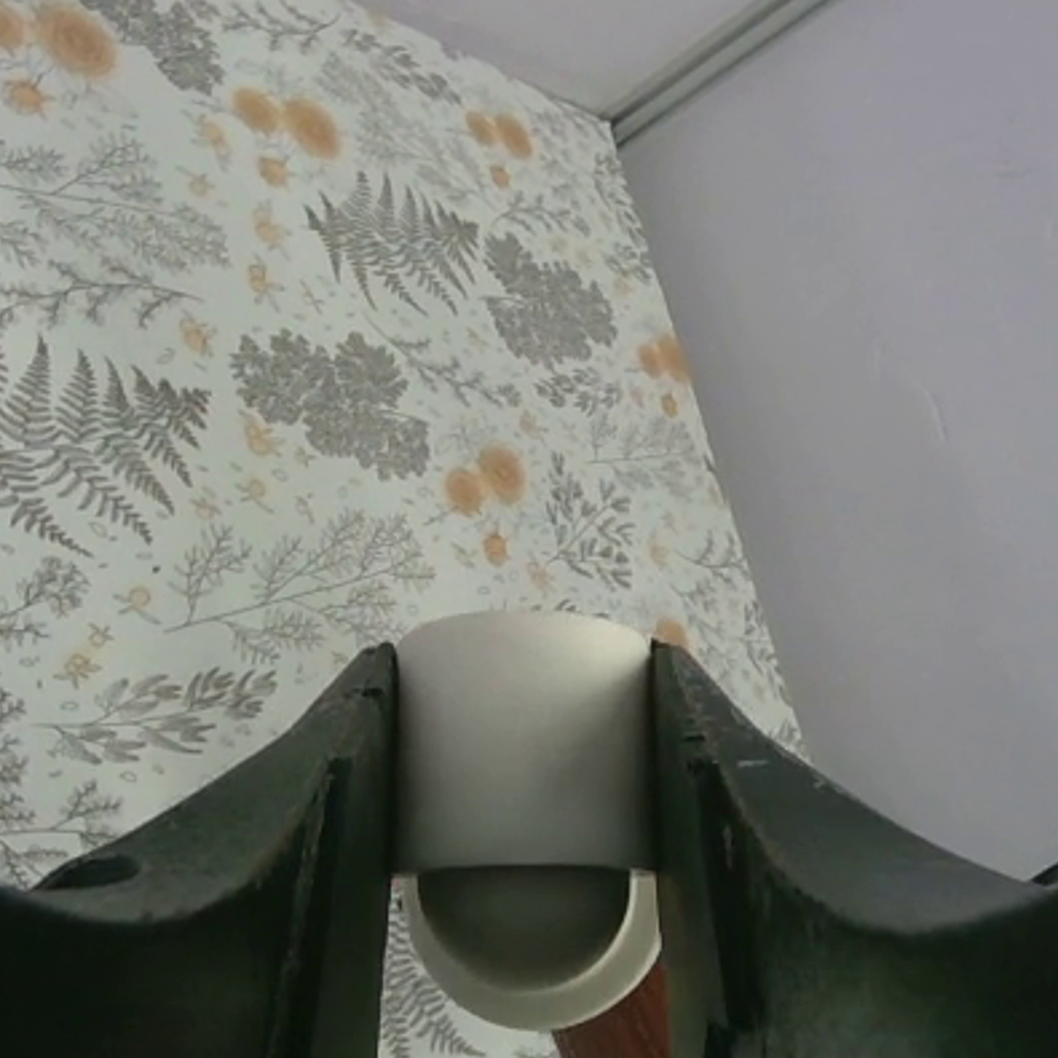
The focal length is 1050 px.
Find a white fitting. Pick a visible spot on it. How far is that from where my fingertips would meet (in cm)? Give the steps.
Where the fingertips would meet: pixel (529, 677), depth ~ 14.9 cm
White fitting: pixel (523, 724), depth ~ 12.7 cm
Forward = object depth - fingertip depth = 12.7 - 14.9 = -2.2 cm
Right of the fingertips ~ 0.0 cm
Down from the fingertips ~ 0.3 cm
Straight-line distance = sqrt(forward**2 + right**2 + down**2) = sqrt((-2.2)**2 + 0.0**2 + 0.3**2) = 2.2 cm
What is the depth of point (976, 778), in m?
0.81
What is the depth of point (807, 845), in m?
0.08
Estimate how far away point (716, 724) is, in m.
0.11
